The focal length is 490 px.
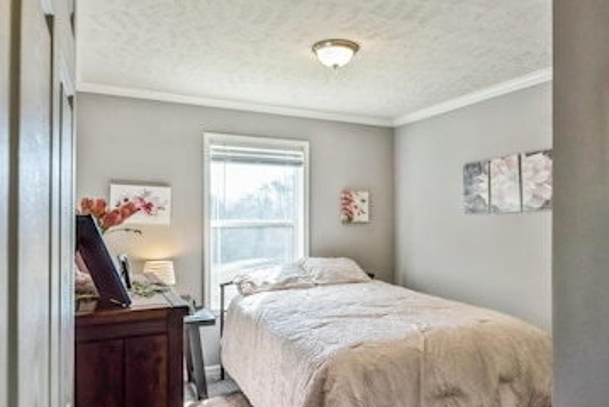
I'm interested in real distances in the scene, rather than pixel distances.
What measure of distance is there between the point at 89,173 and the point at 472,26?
2.99 metres

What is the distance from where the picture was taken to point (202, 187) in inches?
167

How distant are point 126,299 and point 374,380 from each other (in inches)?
54.2

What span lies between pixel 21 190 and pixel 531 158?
358cm

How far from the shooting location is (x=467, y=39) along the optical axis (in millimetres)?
2798

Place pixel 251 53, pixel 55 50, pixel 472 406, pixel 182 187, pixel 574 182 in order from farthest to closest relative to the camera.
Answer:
pixel 182 187 > pixel 251 53 > pixel 472 406 > pixel 574 182 > pixel 55 50

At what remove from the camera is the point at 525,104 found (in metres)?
3.57

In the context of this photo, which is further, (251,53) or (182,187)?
(182,187)

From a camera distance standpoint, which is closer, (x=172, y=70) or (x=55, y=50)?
(x=55, y=50)

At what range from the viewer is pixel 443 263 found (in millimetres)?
4377

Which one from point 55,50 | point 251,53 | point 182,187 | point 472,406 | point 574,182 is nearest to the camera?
point 55,50

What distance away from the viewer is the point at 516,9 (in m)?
2.37

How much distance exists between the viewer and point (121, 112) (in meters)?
4.06

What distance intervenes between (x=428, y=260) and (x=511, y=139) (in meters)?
1.44

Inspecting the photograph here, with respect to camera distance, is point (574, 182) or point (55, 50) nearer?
point (55, 50)

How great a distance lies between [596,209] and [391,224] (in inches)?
150

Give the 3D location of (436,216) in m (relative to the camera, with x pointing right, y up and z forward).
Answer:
(1.25, -0.12, 4.48)

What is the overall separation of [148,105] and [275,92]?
41.7 inches

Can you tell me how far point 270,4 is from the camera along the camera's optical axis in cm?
239

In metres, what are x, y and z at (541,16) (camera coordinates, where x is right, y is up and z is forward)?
(1.22, 0.96, 2.44)

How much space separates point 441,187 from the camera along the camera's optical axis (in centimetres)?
443

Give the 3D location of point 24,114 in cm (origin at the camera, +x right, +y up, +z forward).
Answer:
(-26, 8, 48)

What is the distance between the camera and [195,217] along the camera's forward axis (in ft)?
13.9
